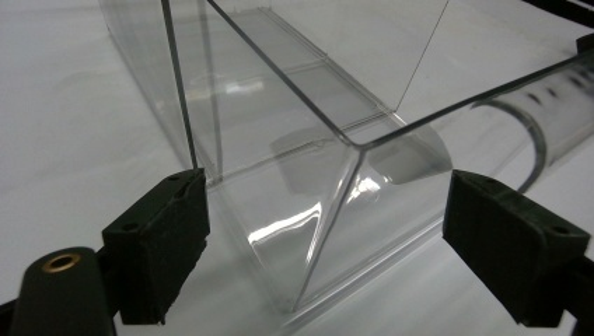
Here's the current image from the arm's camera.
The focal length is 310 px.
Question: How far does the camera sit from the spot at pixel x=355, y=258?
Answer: 15.0 centimetres

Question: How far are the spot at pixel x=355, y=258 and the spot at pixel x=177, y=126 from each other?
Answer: 13.3 centimetres

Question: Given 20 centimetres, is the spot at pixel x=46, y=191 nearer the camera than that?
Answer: yes

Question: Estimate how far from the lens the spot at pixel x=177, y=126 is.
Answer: 19.3 centimetres

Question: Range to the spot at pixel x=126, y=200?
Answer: 15.4 centimetres

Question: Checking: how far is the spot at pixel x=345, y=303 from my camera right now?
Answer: 13.7 centimetres

